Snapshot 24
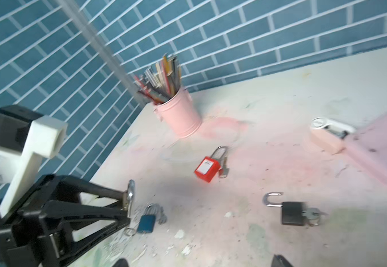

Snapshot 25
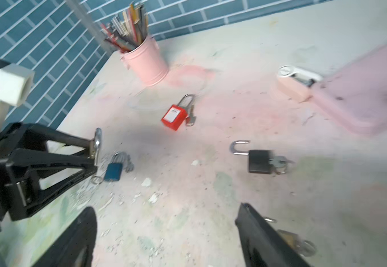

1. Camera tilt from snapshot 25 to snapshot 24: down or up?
Up
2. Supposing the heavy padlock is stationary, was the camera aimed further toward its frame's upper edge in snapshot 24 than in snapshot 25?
Yes
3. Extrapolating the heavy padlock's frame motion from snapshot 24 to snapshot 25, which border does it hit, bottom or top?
Top
